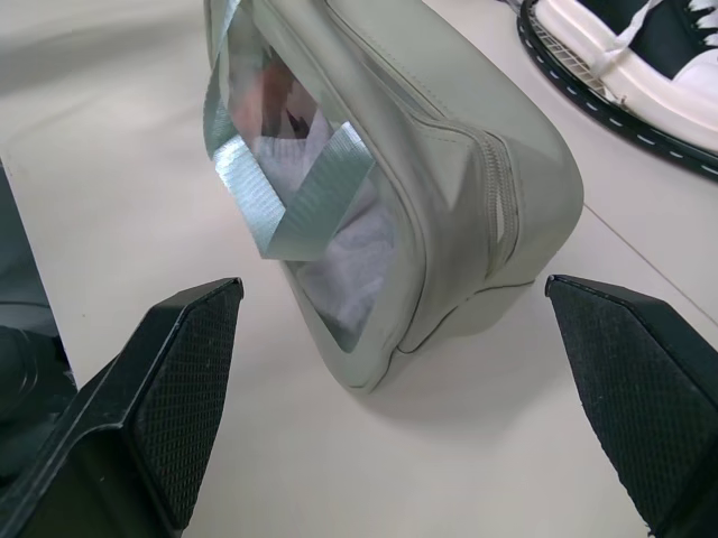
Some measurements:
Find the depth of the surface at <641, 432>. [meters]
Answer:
0.070
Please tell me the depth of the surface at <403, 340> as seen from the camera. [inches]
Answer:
7.4
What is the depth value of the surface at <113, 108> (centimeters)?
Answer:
38.1
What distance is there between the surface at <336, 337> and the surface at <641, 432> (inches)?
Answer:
7.2
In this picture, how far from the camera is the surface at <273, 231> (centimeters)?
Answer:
23.1
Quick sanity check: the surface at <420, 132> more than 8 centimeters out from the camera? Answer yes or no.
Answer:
yes
